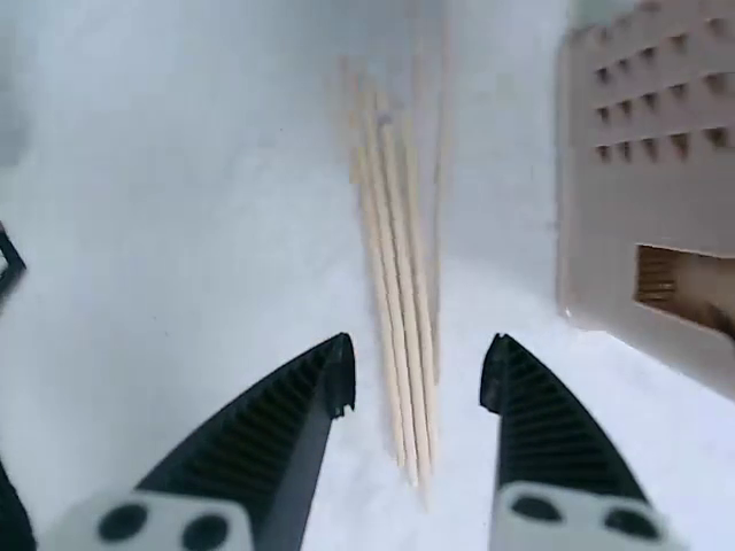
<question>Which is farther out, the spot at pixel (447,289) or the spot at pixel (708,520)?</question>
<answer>The spot at pixel (708,520).</answer>
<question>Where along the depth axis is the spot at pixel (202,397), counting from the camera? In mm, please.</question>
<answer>241 mm.</answer>
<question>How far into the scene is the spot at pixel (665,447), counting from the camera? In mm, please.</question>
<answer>278 mm.</answer>
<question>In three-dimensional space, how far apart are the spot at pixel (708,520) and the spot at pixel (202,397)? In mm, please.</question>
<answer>282 mm.</answer>
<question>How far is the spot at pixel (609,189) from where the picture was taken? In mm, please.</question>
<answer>215 mm.</answer>
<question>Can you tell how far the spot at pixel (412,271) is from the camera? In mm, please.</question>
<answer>246 mm.</answer>
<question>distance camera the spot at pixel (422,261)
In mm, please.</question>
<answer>246 mm.</answer>
